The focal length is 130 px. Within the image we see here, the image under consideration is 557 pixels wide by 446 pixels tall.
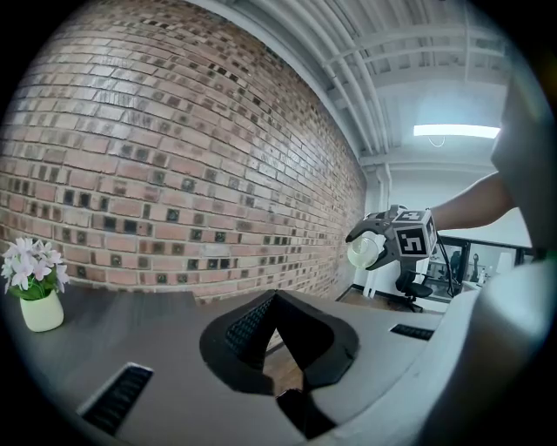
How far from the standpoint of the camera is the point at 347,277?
6.813ft

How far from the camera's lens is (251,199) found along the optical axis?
618 mm

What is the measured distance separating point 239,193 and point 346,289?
2652 millimetres

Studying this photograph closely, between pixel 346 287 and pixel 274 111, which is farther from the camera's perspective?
pixel 346 287

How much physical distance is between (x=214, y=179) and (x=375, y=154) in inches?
100.35

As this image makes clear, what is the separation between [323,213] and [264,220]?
0.66 meters

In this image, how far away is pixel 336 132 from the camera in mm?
1274

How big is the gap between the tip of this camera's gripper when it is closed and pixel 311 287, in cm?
120.3

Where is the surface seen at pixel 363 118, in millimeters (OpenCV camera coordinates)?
(1096, -1338, 1247)

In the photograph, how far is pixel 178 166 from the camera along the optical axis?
1.270 feet

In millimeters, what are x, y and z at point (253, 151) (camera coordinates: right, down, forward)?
(-120, -349, 596)

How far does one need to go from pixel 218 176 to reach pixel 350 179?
1751 mm

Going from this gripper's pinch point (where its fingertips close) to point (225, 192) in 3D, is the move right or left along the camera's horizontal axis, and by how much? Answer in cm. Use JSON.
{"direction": "left", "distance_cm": 23.0}

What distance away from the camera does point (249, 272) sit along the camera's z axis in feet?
2.12

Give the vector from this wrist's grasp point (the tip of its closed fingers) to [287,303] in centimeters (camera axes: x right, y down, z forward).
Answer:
(-0.1, 0.8, -2.2)

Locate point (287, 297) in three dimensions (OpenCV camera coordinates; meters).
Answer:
(0.008, 0.060, 0.095)

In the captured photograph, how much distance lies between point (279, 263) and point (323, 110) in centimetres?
148.5

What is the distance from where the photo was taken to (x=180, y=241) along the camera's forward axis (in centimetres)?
42.0

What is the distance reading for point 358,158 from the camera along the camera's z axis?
1941 mm

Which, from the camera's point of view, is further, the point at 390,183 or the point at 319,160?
the point at 390,183

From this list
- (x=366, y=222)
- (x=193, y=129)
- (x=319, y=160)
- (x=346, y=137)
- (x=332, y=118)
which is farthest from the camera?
(x=346, y=137)

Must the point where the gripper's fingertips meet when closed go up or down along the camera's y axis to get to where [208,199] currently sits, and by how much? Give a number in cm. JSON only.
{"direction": "up", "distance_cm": 14.1}

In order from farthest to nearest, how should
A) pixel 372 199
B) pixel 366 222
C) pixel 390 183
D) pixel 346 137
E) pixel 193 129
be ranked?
1. pixel 372 199
2. pixel 390 183
3. pixel 346 137
4. pixel 193 129
5. pixel 366 222

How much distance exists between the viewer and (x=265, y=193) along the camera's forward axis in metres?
0.68

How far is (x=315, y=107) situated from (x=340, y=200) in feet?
3.30

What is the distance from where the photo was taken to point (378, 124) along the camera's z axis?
4.007 feet

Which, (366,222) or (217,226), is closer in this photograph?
(366,222)
